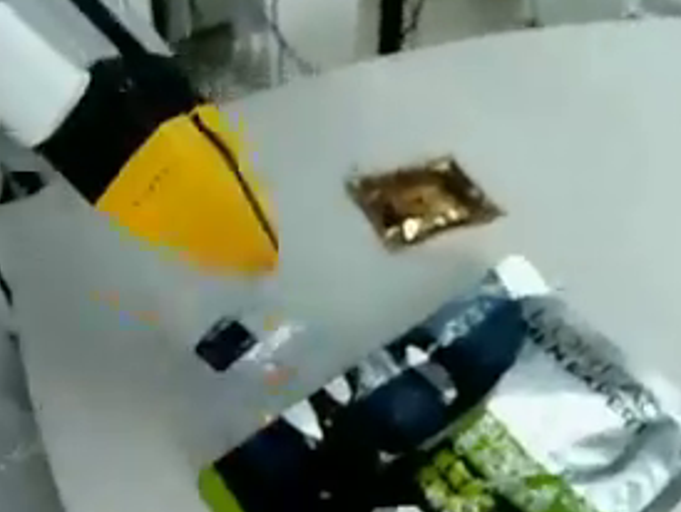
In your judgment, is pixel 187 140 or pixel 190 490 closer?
pixel 187 140

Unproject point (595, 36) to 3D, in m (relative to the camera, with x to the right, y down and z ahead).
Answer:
(0.267, -0.256, 0.504)

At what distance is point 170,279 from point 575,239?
0.650 feet

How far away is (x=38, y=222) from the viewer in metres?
0.294

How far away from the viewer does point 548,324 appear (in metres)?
0.199

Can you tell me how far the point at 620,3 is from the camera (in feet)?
6.941

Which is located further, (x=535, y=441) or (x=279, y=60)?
(x=279, y=60)

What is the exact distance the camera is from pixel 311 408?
181 mm

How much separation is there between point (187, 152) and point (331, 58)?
209.5cm

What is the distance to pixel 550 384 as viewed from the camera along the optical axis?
0.177 meters

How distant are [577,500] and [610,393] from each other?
47mm

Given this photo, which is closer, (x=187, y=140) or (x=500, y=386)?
(x=187, y=140)

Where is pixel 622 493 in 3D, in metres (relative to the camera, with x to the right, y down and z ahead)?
(0.090, 0.078, 0.142)

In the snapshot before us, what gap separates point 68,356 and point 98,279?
0.047 m

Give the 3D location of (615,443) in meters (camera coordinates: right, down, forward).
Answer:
(0.095, 0.066, 0.158)

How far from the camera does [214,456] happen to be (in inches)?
6.84

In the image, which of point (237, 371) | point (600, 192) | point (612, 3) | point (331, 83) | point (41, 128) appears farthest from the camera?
point (612, 3)

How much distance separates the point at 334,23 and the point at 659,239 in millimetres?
1949

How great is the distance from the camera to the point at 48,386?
7.96 inches

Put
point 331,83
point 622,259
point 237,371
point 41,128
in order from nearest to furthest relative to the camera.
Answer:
point 41,128 < point 237,371 < point 622,259 < point 331,83

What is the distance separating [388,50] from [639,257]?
596mm

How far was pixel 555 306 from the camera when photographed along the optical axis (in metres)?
0.208

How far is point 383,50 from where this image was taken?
74.0 centimetres
